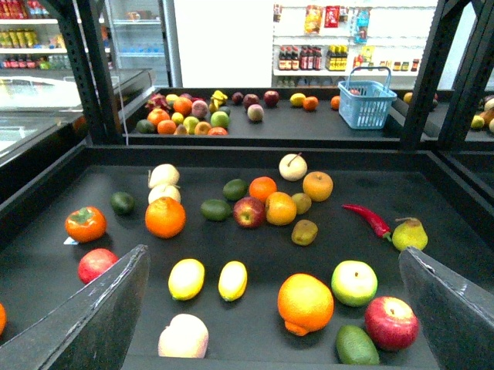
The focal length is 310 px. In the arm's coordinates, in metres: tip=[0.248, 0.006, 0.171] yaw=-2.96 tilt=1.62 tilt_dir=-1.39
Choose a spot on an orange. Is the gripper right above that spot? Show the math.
Orange: pixel (306, 304)
Spot straight below the gripper: below the picture
Offset right in the picture ~ 0.078 m
Offset up in the picture ~ 0.284 m
Picture right, in the arm's axes = (cos(yaw), sin(yaw)) = (cos(-2.96), sin(-2.96)) = (-0.984, -0.181)
Picture up, in the arm's axes = (-sin(yaw), cos(yaw)) = (0.181, -0.984)
Move = offset right * picture right + offset up * picture up = 0.078 * (-0.984, -0.181) + 0.284 * (0.181, -0.984) = (-0.025, -0.294) m
Goal = tip + move = (0.248, 0.006) + (-0.025, -0.294) = (0.223, -0.288) m
Length of the move = sqrt((-0.025)**2 + (-0.294)**2) = 0.295 m
Lined up (within 0.02 m)? 0.295 >= 0.02, so no
